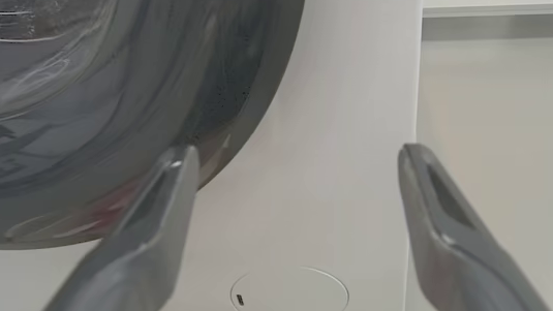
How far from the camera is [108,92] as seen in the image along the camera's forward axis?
13.01 inches

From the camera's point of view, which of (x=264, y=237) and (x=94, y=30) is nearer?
(x=94, y=30)

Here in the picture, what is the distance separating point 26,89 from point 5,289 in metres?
0.24

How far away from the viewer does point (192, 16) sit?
291 millimetres

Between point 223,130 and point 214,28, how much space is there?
0.219 feet

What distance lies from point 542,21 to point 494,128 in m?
0.41

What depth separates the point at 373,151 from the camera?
1.219 feet

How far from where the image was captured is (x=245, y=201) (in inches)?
16.02

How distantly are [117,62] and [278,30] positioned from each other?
10.6cm

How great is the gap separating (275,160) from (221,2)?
13.4cm

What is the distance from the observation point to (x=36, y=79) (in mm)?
353

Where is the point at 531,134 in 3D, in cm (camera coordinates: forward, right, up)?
(75.6, 39.5, 3.3)

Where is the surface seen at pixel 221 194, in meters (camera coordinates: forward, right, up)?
(0.403, -0.043, -0.030)

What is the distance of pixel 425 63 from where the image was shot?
3.138ft

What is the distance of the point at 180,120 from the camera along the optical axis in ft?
1.07

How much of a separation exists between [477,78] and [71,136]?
75.2 cm

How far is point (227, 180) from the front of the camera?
1.290ft

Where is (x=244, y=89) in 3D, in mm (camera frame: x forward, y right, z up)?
(308, -19, 40)

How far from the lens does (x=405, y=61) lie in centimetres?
32.4
